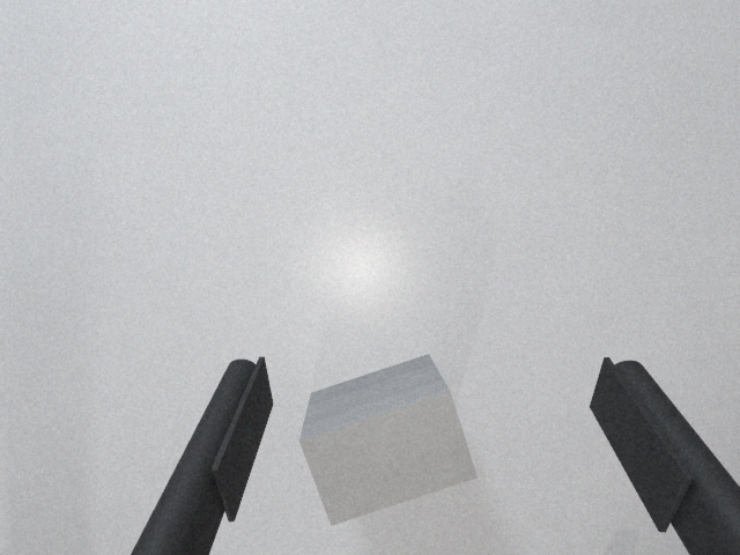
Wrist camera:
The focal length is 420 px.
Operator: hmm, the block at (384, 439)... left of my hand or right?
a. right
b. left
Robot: b.
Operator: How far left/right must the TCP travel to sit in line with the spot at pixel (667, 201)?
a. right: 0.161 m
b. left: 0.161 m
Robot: a.
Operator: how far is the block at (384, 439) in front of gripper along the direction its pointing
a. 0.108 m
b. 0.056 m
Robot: b.
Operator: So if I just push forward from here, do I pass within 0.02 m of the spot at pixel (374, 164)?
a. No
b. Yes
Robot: a.
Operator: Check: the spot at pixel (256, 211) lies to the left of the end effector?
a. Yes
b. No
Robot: a.
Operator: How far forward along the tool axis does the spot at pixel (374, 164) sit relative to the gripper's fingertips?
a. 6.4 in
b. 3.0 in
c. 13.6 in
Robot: a.
